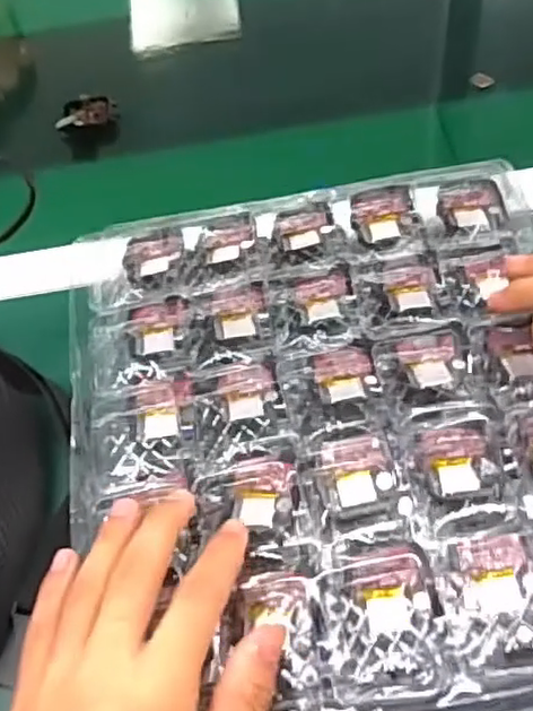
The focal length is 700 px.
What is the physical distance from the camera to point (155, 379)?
1.260ft

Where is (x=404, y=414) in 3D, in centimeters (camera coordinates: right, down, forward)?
(6.8, 2.9, 35.0)

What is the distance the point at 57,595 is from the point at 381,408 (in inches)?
6.85

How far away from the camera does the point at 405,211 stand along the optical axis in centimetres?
43.1

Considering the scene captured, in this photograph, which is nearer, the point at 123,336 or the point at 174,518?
the point at 174,518

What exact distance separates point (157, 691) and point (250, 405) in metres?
0.15

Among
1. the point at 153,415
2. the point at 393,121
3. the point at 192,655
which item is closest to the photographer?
the point at 192,655

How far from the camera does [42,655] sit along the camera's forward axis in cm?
28.9

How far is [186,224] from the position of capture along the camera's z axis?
0.44 m

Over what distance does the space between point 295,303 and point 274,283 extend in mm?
17

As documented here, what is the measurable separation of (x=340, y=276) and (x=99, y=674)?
24.3 centimetres

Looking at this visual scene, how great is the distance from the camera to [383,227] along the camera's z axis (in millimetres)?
436

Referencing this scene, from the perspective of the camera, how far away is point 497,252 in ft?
1.31

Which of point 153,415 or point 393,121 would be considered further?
point 393,121

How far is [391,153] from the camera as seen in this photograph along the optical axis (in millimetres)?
694

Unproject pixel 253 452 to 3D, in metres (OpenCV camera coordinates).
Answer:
(-0.007, 0.048, 0.349)

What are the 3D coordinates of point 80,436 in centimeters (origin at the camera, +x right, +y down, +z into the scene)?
(-9.6, 4.2, 36.3)

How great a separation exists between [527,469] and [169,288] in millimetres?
219

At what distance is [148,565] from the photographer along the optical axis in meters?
0.30

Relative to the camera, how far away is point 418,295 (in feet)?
1.32

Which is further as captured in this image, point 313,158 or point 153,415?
point 313,158

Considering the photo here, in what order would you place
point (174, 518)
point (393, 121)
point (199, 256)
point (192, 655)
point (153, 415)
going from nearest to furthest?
point (192, 655) → point (174, 518) → point (153, 415) → point (199, 256) → point (393, 121)

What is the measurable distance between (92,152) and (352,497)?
414mm
